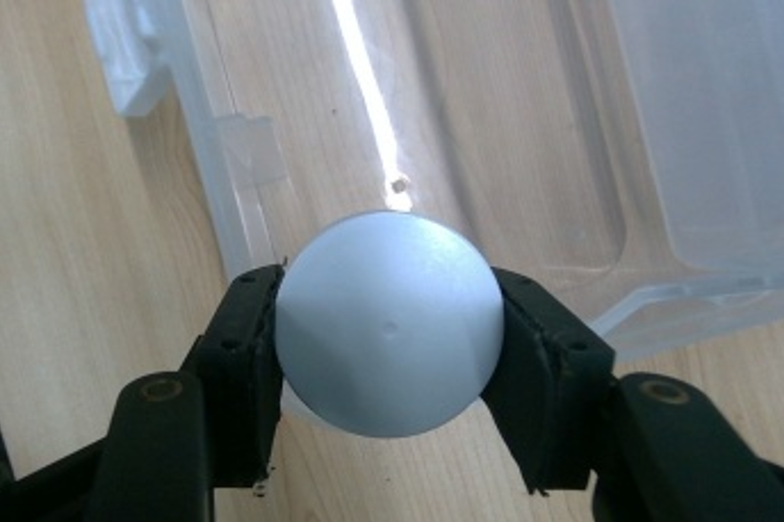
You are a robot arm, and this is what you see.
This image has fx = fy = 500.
**Question:** Measure the width of the white ball from the image. Use meters.
**Answer:** 0.040 meters.

**Question:** Depth to the white ball, please. Use meters.
**Answer:** 0.085 meters.

